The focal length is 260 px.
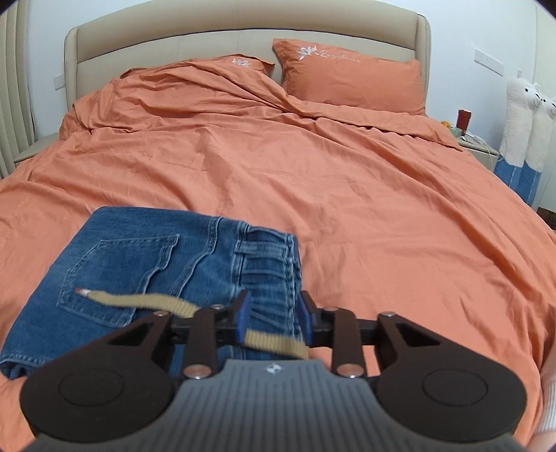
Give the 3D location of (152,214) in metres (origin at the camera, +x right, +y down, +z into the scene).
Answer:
(-0.161, -0.026, 0.314)

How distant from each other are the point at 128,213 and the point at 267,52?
101.3 cm

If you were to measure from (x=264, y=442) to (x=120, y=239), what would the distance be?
12.48 inches

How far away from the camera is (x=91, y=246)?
27.8 centimetres

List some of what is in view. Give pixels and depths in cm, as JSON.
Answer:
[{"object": "red cup", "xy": [464, 120], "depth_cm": 107.3}, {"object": "orange duvet", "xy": [312, 167], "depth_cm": 50.3}, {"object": "jeans", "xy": [146, 271], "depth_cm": 25.0}, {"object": "beige headboard", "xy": [243, 38], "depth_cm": 92.5}]

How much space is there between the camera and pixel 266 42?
936 millimetres

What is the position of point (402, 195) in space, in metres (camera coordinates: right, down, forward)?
(0.226, -0.070, 0.425)

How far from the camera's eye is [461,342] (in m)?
0.21

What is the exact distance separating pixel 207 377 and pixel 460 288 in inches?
13.22

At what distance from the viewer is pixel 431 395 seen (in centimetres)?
4.3

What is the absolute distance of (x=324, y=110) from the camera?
2.553ft

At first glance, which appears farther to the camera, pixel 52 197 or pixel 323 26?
pixel 323 26

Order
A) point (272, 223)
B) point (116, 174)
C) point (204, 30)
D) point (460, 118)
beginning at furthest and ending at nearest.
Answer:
point (460, 118)
point (204, 30)
point (116, 174)
point (272, 223)

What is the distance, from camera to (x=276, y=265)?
25.0cm

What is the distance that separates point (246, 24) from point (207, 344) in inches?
50.62

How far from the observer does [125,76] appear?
880 millimetres

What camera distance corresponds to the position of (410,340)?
7.7 centimetres

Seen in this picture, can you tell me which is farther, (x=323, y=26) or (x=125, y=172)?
(x=323, y=26)
